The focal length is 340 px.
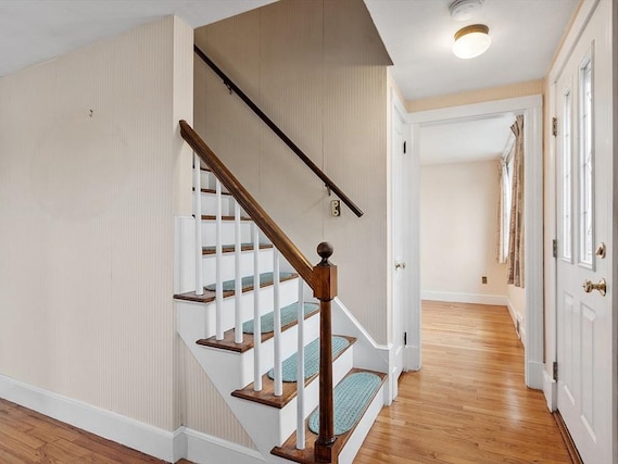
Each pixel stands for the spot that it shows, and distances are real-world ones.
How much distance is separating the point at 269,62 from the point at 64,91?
140 cm

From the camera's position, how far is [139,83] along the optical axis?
1.81 meters

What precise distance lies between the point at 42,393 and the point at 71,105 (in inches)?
70.6

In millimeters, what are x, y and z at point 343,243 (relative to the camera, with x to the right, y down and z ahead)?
(247, 85, 2414)

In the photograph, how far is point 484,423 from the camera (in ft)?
6.72

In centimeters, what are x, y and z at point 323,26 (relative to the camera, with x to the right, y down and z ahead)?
(10, -150, 249)

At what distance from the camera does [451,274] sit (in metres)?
5.62

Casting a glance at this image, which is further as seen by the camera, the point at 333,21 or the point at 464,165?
the point at 464,165

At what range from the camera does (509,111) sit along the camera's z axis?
2.55 meters

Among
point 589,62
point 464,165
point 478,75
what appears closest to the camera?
point 589,62

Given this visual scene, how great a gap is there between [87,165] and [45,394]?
4.79 ft

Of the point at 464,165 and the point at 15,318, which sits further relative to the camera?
the point at 464,165

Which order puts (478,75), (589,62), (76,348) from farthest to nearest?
(478,75)
(76,348)
(589,62)

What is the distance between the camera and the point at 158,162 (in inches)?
69.0

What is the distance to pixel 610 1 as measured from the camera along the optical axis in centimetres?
128

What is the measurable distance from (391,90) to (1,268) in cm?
300

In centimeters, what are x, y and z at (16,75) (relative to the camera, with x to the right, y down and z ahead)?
(-197, -106, 230)

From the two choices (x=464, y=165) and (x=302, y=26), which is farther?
(x=464, y=165)

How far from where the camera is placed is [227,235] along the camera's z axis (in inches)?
93.2

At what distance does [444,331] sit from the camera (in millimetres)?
3933

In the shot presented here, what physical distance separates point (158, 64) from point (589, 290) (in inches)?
90.4

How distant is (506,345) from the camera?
3.46 m

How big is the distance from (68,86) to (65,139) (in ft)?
1.04
